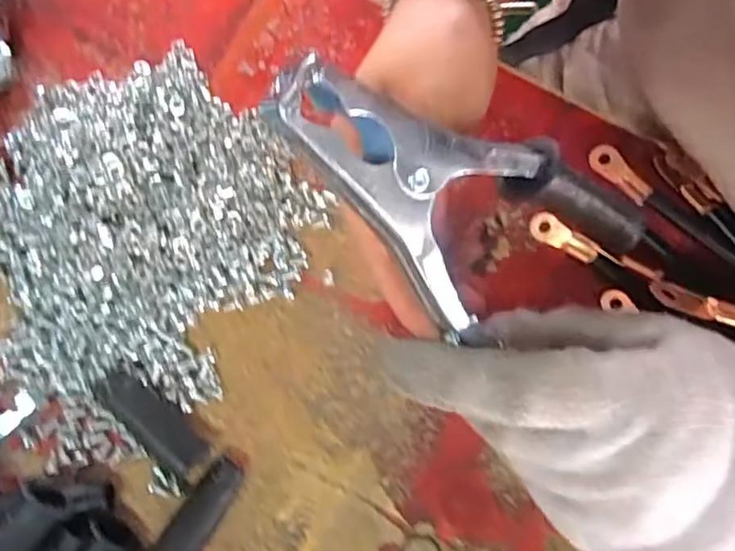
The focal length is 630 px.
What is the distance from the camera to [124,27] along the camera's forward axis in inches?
13.94

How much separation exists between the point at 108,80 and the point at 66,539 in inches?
9.51

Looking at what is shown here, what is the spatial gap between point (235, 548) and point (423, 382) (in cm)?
16.3

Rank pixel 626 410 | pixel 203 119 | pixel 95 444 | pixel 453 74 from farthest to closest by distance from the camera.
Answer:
pixel 203 119
pixel 95 444
pixel 453 74
pixel 626 410

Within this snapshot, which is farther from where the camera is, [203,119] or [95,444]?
[203,119]

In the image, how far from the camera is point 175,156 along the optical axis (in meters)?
0.330

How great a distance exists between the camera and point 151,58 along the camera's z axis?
358 millimetres

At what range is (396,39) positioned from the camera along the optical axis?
237 mm

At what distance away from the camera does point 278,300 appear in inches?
12.82

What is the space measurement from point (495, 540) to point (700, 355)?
156 millimetres

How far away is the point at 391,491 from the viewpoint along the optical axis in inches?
12.28

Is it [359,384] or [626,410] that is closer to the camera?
[626,410]

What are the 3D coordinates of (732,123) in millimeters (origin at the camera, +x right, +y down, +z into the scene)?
(144, -60, 258)

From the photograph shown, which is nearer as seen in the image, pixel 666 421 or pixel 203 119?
pixel 666 421

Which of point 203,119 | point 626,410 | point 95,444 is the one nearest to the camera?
point 626,410

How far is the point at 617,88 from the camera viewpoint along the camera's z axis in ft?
1.287

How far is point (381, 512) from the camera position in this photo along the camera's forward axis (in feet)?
1.020

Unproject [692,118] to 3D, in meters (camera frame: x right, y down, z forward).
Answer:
(0.137, -0.066, 0.274)

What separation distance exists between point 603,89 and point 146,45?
27.5 cm

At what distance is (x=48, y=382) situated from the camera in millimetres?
309

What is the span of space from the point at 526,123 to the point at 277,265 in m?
0.161

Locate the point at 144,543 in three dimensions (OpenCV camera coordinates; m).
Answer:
(-0.109, 0.131, 0.303)

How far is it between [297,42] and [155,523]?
0.881 feet
